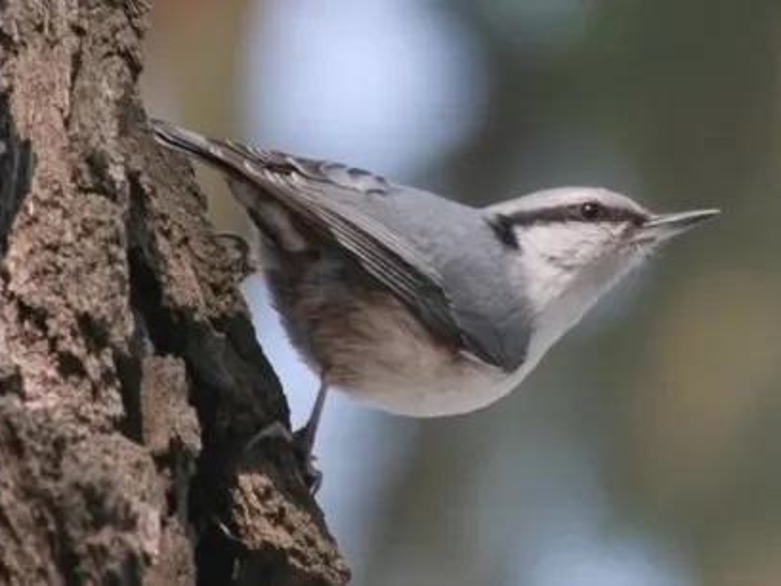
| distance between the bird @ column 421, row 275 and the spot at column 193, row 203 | 5.6 cm |
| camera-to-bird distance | 48.8 cm |
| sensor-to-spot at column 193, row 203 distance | 46.3 cm |
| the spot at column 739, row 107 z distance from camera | 52.3 cm |
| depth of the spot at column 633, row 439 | 50.9 cm |
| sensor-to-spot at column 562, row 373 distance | 51.7 cm |
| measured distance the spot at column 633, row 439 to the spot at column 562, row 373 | 2.4 cm |
